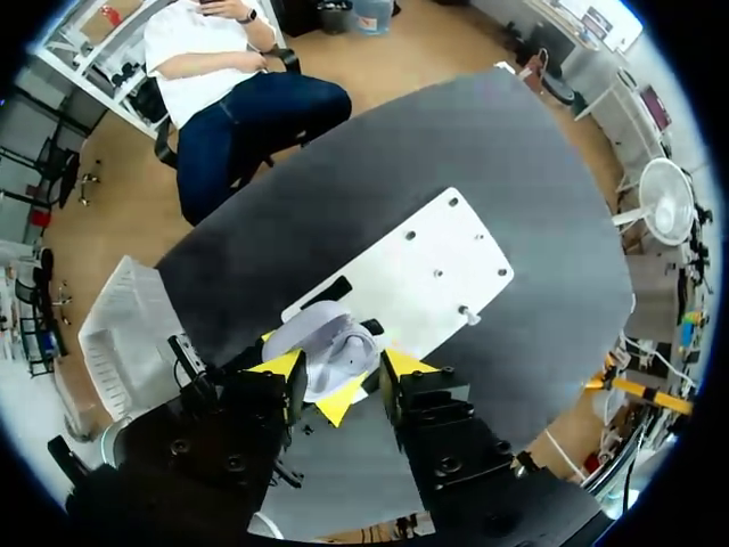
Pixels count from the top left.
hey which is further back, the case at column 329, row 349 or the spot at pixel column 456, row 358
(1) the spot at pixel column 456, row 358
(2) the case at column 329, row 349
1
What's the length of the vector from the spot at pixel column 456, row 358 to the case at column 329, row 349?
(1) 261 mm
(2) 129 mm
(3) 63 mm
1
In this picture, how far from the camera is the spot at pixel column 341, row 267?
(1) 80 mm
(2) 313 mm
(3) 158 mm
2
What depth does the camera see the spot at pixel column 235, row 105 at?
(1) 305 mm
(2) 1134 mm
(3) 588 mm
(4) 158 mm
3
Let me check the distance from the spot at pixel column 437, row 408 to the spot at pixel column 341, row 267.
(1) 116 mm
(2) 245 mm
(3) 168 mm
2
